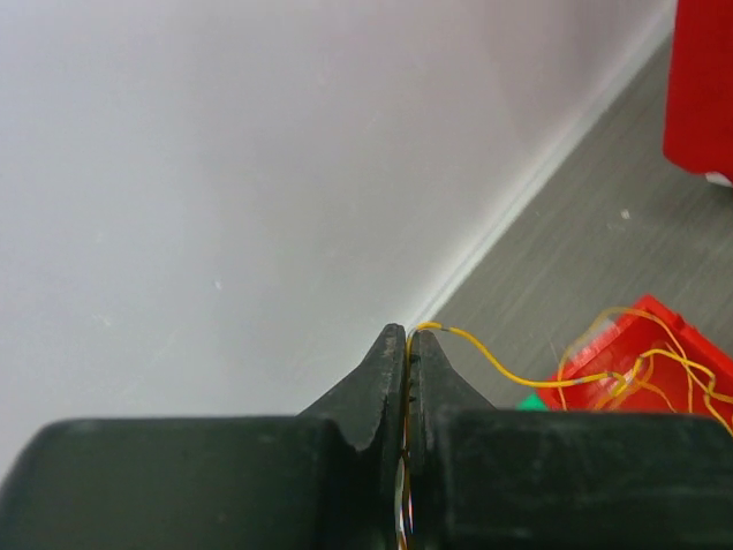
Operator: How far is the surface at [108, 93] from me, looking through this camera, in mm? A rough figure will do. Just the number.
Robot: 343
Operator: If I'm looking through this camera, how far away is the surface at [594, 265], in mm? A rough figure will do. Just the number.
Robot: 489
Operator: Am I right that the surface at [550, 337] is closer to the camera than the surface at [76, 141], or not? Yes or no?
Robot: no
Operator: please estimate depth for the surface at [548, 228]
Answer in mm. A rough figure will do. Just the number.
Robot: 539
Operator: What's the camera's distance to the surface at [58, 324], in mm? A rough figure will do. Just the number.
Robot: 397
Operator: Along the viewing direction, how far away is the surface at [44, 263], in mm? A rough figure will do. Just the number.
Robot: 372
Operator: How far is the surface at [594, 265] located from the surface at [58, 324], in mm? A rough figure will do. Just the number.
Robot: 476
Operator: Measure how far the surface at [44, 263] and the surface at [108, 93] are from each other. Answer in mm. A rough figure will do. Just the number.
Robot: 128
